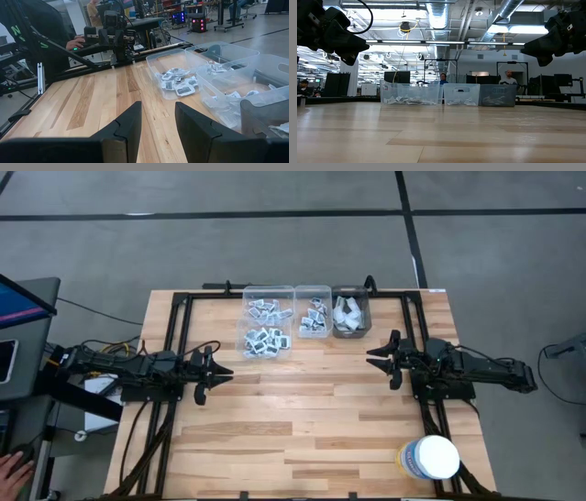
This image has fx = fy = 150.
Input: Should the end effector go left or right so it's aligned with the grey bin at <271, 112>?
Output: Right.
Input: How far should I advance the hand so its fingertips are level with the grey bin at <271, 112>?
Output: 11.8 centimetres.
